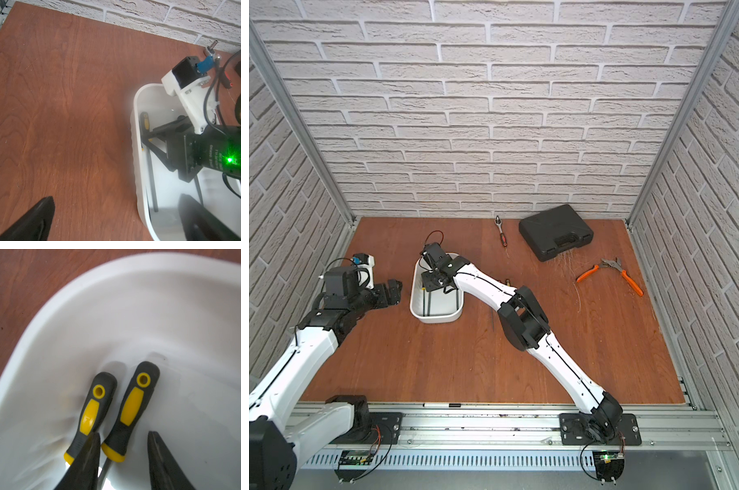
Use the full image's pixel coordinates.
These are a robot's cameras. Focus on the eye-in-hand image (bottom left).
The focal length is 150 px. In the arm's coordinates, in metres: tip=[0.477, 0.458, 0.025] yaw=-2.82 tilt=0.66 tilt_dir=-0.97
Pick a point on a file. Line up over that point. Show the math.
File: pixel (131, 408)
Spot straight below the gripper: (128, 443)
Gap right in the image ≈ 0.004 m
Gap up in the image ≈ 0.021 m
Image right, in the arm's axes = (cos(yaw), sin(yaw)) = (cos(-2.82), sin(-2.82)) = (-0.949, -0.316)
Image up, in the arm's axes = (-sin(yaw), cos(yaw)) = (0.316, -0.949)
Move = gap right * image right + gap up * image up = 0.004 * (-0.949, -0.316) + 0.021 * (0.316, -0.949) = (0.003, -0.021) m
Goal = tip + move = (0.477, 0.458) + (0.003, -0.021) = (0.480, 0.437) m
Distance to move = sqrt(0.003^2 + (-0.021)^2) = 0.021 m
Lined up before moving (within 0.02 m)? 0.021 >= 0.02, so no
